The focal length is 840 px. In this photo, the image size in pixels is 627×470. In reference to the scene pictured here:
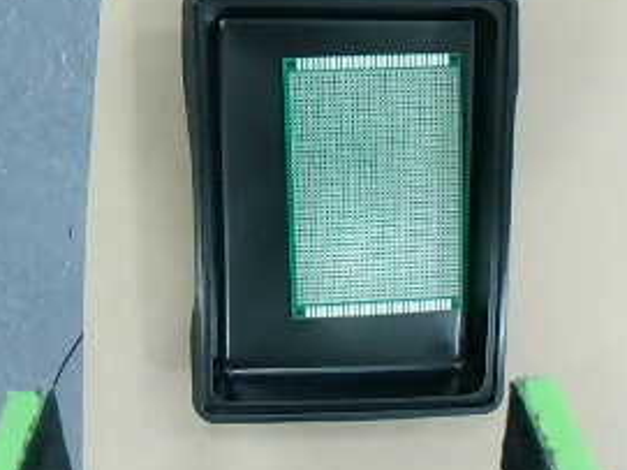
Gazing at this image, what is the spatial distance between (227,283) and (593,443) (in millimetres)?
211

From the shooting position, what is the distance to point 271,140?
1.194ft

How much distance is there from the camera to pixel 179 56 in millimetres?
355

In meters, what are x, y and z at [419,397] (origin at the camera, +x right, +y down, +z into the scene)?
(0.048, 0.074, 0.374)

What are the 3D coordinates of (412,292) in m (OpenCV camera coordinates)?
(0.046, 0.027, 0.386)

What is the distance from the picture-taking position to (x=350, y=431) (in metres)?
0.405

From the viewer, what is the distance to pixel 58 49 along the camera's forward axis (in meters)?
1.181

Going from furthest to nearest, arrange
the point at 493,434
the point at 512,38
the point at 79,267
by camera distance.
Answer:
1. the point at 79,267
2. the point at 493,434
3. the point at 512,38

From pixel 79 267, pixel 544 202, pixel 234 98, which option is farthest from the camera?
pixel 79 267

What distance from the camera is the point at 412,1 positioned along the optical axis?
12.92 inches

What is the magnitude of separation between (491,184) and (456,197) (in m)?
0.027

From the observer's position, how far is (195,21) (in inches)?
12.63

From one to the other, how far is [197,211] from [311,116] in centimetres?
6.8

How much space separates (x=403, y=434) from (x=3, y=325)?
3.372 feet

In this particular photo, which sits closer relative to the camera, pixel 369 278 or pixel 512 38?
pixel 512 38

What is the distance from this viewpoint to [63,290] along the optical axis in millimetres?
1272

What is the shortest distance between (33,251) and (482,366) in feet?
3.347

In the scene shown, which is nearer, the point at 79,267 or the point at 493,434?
the point at 493,434

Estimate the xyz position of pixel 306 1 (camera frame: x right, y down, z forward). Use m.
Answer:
(-0.003, -0.094, 0.327)

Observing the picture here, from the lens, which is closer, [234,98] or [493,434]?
[234,98]

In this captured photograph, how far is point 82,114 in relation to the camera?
3.960 feet

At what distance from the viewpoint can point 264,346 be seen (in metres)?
0.387

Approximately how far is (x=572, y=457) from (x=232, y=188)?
0.866 feet
